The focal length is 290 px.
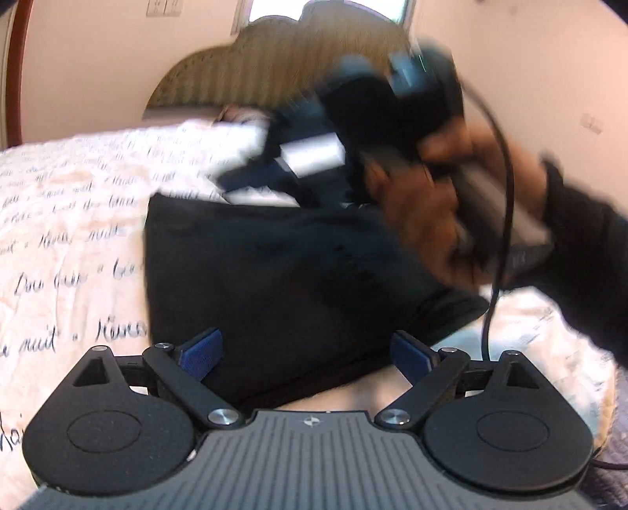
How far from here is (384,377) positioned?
0.173 m

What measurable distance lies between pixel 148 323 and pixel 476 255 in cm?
19.6

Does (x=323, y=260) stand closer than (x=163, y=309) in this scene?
No

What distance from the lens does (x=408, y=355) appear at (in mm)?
116

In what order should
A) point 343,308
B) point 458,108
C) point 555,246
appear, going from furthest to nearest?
1. point 343,308
2. point 458,108
3. point 555,246

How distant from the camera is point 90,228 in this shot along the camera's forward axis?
0.757 feet

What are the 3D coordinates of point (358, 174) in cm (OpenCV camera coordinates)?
(3.6, -6.5, 20.4)

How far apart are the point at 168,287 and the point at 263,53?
1.506m

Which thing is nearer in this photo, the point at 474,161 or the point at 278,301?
the point at 474,161

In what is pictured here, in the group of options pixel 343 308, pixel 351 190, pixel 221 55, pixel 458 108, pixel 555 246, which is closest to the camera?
pixel 555 246

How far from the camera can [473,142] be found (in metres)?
0.134

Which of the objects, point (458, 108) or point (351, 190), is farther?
point (351, 190)

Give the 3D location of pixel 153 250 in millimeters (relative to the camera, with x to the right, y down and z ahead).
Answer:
(-124, -11, 211)

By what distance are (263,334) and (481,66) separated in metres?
2.688

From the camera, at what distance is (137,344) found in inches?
5.97

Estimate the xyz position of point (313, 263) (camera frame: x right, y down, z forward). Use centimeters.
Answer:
(0.4, 0.0, 22.8)

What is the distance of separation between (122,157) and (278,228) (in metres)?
0.347

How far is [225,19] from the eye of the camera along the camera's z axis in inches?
40.85

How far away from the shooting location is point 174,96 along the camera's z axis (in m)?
1.144

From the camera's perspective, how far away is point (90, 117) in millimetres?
1006

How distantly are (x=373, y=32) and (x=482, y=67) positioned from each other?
110.2 centimetres

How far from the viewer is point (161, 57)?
101.7 centimetres

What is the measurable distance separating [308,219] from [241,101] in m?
1.348
